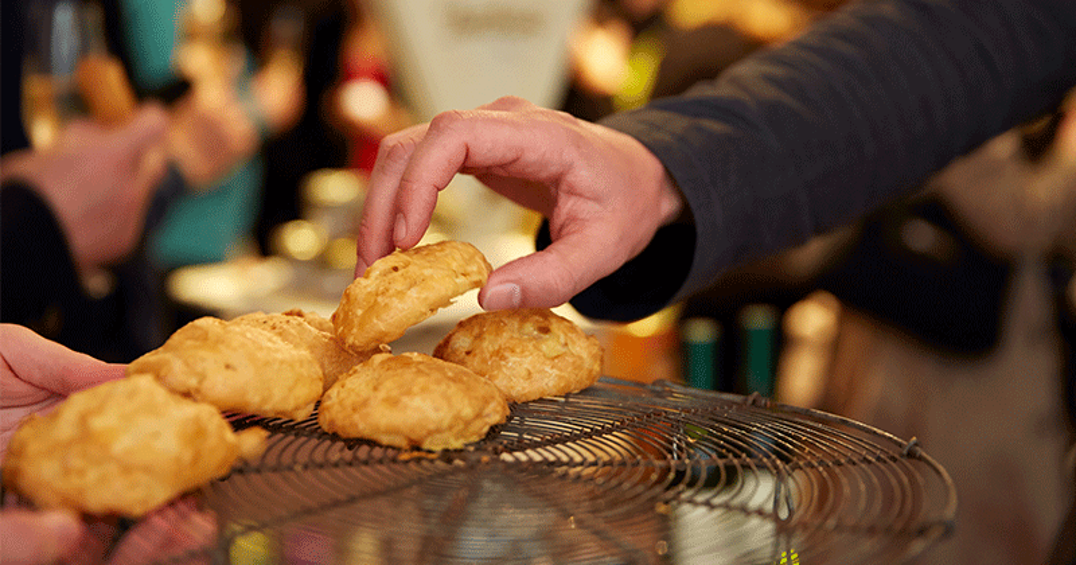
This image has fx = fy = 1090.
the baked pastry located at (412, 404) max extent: 6.2 centimetres
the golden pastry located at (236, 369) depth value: 35.9 centimetres
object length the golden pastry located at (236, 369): 6.3 centimetres
